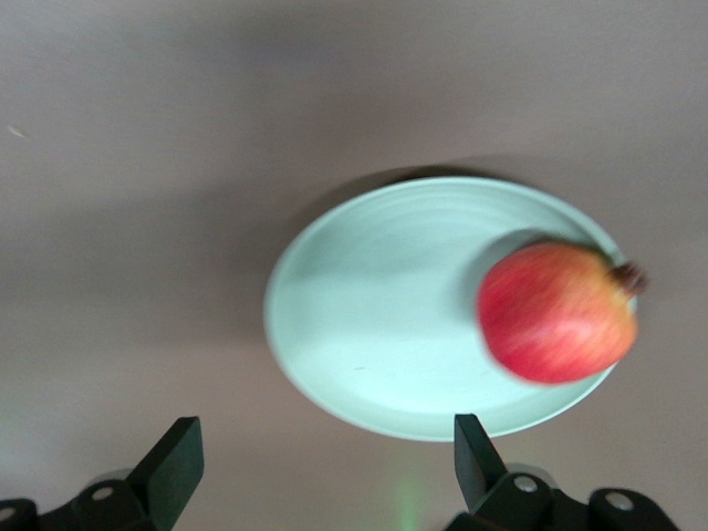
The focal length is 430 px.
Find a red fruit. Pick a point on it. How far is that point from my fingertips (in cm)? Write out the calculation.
Where the fingertips would meet: at (328, 423), depth ≈ 16.4 cm
Red fruit: at (556, 312), depth ≈ 18.8 cm
Ahead = object depth - fingertip depth = 18.8 - 16.4 = 2.4 cm
Right of the fingertips ≈ 9.9 cm
Down from the fingertips ≈ -4.0 cm
Total distance = √(ahead² + right² + down²) = √(2.4² + 9.9² + (-4.0)²) = 10.9 cm
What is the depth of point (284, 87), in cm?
22.3
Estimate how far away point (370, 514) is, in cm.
48.8
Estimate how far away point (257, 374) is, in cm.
36.1
